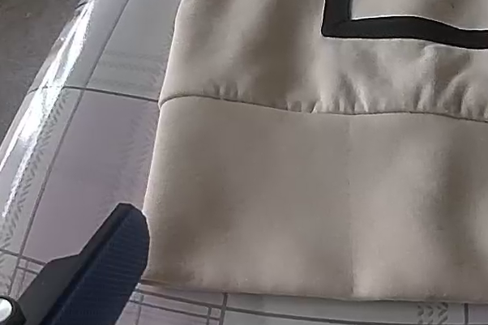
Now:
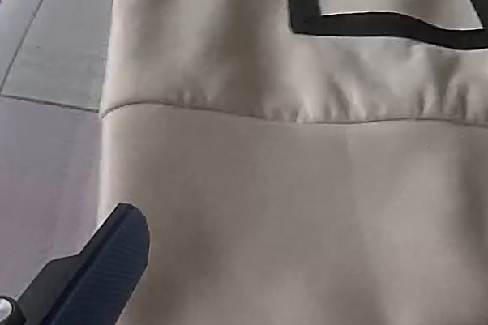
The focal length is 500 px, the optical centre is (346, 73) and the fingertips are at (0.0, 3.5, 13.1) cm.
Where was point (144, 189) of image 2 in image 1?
[181, 162]
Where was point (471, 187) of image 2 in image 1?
[452, 174]
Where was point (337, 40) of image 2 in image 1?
[359, 42]
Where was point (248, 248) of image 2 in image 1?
[254, 211]
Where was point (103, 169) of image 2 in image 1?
[155, 147]
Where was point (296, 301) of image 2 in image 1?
[286, 254]
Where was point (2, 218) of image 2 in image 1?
[79, 181]
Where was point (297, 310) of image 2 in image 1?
[286, 262]
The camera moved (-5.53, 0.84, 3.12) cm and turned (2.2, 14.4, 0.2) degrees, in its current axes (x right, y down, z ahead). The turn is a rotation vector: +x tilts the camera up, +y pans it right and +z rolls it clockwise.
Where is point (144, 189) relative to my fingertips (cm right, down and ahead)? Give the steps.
In image 1: (181, 162)
Lens distortion: large, but it has little effect on this depth
With the camera's turn undone = (181, 162) rotated by (-2.2, -14.4, -0.2) degrees = (24, 196)
Shift in x = 24 − 144 = -120 px
Pixels from centre = 24 − 346 = -322 px
Depth = (focal length × move right − pixels from centre × move ahead) / shift = (500 × (-5.53) − (-322) × 3.12) / (-120) = (-2765 − (-1004.64)) / (-120) = -1760.36 / (-120) = 14.7 cm
Right of the camera ≈ -6.4 cm
Down from the camera ≈ 3.7 cm
From the fingertips = (right, down, depth) − fingertips = (-6.4, 3.7, 14.7) − (0.0, 3.5, 13.1) = (-6.4, 0.2, 1.6) cm
Is that point where the fingertips would close? no
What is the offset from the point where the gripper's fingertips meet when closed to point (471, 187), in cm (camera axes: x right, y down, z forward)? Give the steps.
In image 1: (452, 174)
Lens distortion: small
With the camera's turn undone = (452, 174) rotated by (-2.2, -14.4, -0.2) degrees = (325, 192)
Shift in x = 325 − 471 = -146 px
Pixels from centre = 325 − 346 = -21 px
Depth = (focal length × move right − pixels from centre × move ahead) / shift = (500 × (-5.53) − (-21) × 3.12) / (-146) = (-2765 − (-65.52)) / (-146) = -2699.48 / (-146) = 18.5 cm
Right of the camera ≈ 4.8 cm
Down from the camera ≈ 4.4 cm
From the fingertips = (right, down, depth) − fingertips = (4.8, 4.4, 18.5) − (0.0, 3.5, 13.1) = (4.8, 0.9, 5.4) cm
Is that point where the fingertips would close? no
